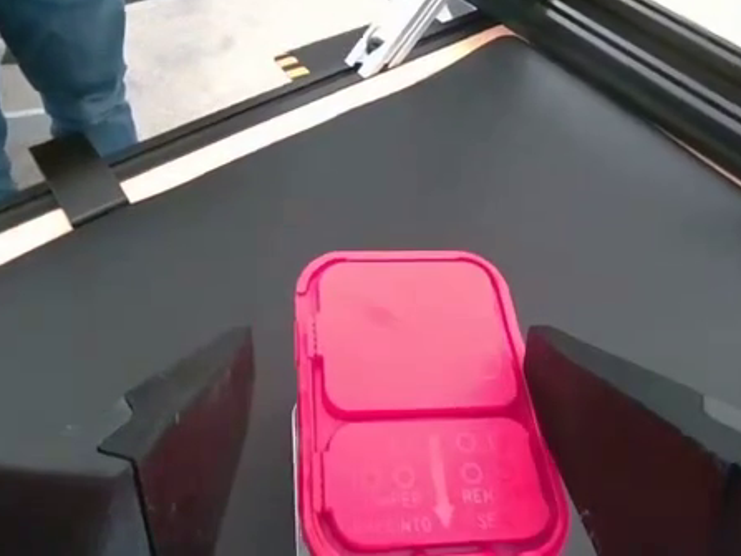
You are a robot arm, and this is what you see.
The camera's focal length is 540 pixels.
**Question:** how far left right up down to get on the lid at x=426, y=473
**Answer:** 0.2 inches right, 0.4 inches down

